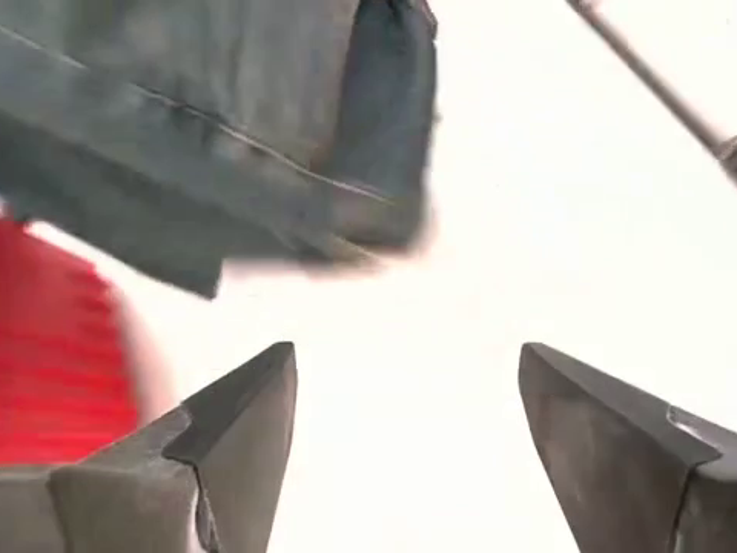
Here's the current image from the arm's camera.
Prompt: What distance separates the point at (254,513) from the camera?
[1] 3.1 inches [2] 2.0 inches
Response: [1] 3.1 inches

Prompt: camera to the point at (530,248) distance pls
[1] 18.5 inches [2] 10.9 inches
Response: [1] 18.5 inches

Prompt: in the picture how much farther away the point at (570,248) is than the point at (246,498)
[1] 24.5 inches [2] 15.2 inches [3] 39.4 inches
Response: [2] 15.2 inches

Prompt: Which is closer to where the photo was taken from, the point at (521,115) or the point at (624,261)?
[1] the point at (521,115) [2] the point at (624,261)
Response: [2] the point at (624,261)

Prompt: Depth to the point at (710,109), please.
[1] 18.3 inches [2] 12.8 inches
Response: [1] 18.3 inches

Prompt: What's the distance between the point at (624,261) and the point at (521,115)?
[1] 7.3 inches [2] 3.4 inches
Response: [1] 7.3 inches

